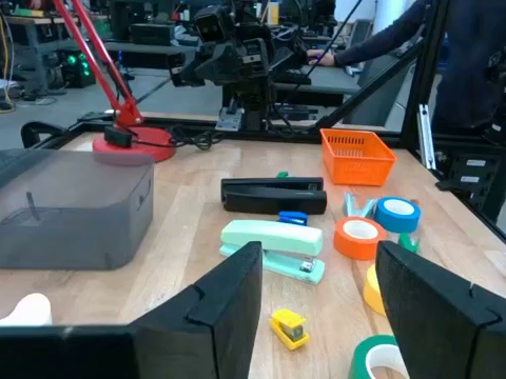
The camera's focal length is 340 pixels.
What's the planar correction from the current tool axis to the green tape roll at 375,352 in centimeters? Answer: Right: 6.2 cm / down: 16.0 cm
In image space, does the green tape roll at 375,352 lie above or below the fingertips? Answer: Below
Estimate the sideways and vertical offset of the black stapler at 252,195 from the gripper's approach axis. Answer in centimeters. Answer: Left: 5.9 cm / down: 11.1 cm
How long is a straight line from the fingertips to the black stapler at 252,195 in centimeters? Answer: About 37.3 cm
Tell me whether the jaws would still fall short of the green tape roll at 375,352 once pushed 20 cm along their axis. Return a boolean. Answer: False
